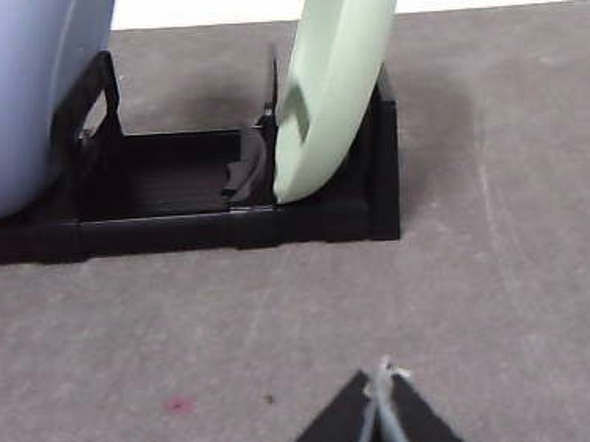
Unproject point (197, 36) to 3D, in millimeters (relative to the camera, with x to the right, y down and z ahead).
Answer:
(-91, -175, 702)

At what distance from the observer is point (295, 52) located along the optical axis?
1.568 feet

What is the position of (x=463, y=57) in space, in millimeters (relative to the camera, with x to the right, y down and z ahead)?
(146, -143, 611)

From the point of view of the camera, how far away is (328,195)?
38.1cm

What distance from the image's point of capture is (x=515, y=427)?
264mm

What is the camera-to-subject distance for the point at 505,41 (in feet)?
2.104

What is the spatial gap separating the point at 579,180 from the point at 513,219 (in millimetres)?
62

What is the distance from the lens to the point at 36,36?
1.042 ft

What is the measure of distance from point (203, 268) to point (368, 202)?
3.67 inches

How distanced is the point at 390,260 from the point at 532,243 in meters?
0.077

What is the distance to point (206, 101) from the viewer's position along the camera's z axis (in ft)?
1.853

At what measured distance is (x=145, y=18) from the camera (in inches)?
28.77

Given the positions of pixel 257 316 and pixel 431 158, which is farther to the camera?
pixel 431 158

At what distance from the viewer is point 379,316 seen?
329 mm

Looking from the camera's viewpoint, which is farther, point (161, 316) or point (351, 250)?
point (351, 250)

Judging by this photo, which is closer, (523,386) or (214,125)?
(523,386)

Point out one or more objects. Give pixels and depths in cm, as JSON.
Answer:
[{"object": "blue plate", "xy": [29, 40], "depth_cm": 31.4}, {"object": "plate rack", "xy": [170, 197], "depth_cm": 43.4}]

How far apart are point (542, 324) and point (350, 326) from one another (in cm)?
8.8
